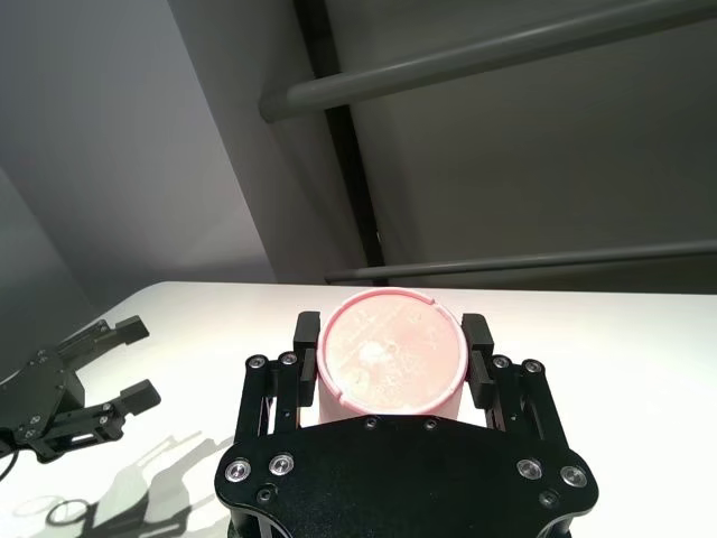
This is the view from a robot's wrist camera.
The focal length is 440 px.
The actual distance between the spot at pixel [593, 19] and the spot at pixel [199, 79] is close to 0.53 m.
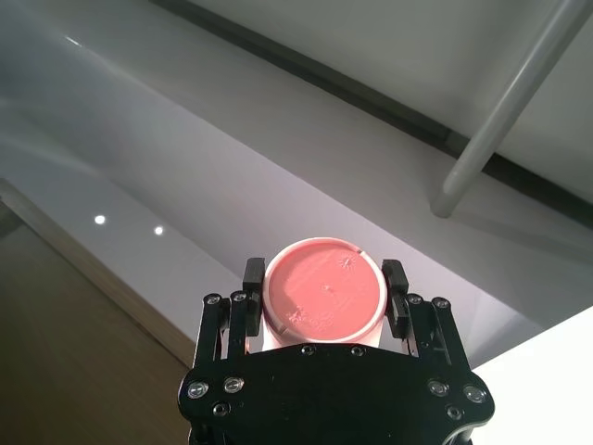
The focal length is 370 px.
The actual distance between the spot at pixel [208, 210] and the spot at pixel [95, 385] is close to 0.60 m.
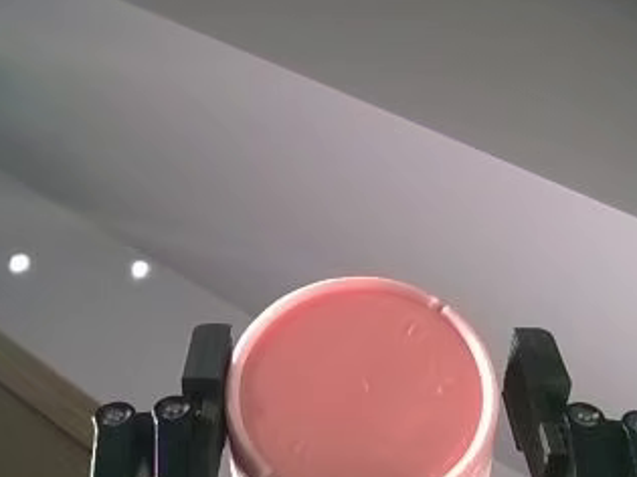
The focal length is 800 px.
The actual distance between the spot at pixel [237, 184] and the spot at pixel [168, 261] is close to 0.35 m.
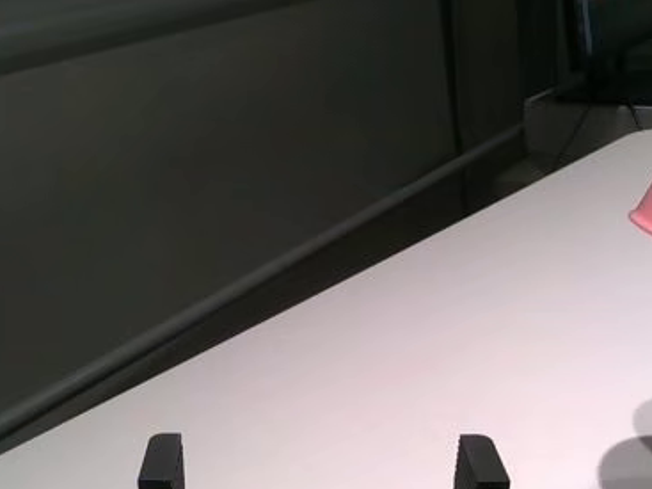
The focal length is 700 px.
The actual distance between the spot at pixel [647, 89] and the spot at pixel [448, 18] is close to 0.43 m.
